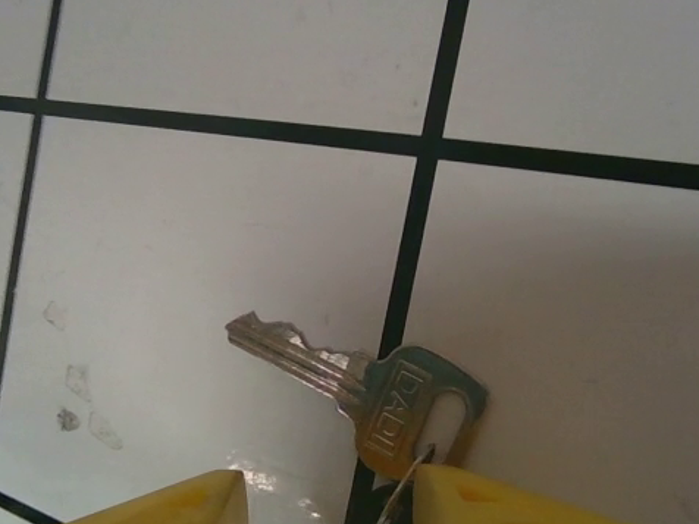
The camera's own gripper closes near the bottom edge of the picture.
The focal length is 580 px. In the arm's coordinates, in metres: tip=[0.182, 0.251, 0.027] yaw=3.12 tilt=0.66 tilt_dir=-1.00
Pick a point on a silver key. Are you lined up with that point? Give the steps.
Silver key: at (394, 399)
Going straight down, the gripper lands at: (364, 474)
Gap right in the image: about 0.006 m
Gap up in the image: about 0.014 m
Image right, in the arm's axes = (cos(yaw), sin(yaw)) = (cos(3.12), sin(3.12)) = (-1.000, 0.022)
Image up, in the arm's axes = (-sin(yaw), cos(yaw)) = (-0.022, -1.000)
Move = gap right * image right + gap up * image up = 0.006 * (-1.000, 0.022) + 0.014 * (-0.022, -1.000) = (-0.006, -0.014) m
Target = tip + move = (0.182, 0.251) + (-0.006, -0.014) = (0.176, 0.237) m
Length of the move = sqrt((-0.006)^2 + (-0.014)^2) = 0.015 m
Lined up (within 0.02 m)? 0.015 < 0.02, so yes
